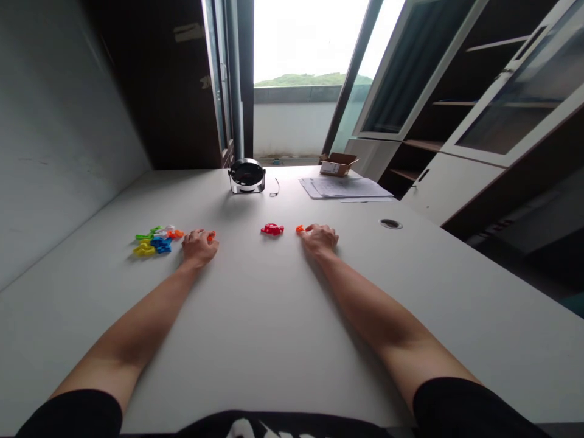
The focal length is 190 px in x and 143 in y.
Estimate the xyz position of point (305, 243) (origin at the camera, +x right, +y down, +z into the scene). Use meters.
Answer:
(0.034, 0.089, 0.538)

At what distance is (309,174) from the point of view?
1.091 m

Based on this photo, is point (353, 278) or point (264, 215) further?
point (264, 215)

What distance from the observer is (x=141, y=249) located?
45.0 centimetres

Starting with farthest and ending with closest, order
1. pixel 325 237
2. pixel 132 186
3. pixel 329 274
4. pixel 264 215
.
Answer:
pixel 132 186
pixel 264 215
pixel 325 237
pixel 329 274

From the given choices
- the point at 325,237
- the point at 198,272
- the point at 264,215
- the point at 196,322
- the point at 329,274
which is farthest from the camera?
the point at 264,215

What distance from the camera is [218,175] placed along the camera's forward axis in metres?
0.969

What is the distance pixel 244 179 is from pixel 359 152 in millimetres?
1672

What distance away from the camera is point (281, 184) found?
926mm

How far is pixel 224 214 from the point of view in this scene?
2.208 ft

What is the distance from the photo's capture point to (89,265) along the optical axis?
0.406m

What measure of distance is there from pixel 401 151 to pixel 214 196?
3.619 meters

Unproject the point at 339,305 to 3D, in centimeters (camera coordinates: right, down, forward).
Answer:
(8.9, 22.7, 41.2)

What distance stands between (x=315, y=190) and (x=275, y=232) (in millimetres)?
400

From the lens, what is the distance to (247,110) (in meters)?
1.692

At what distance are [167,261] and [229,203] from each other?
0.386 metres

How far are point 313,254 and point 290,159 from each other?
297.6 cm

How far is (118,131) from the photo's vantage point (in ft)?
2.316

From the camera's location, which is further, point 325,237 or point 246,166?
point 246,166

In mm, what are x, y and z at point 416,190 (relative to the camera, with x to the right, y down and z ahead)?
(1001, -314, 1898)

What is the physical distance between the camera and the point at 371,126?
6.455 feet

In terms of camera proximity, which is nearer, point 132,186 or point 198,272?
point 198,272

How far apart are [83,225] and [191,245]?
0.461 m
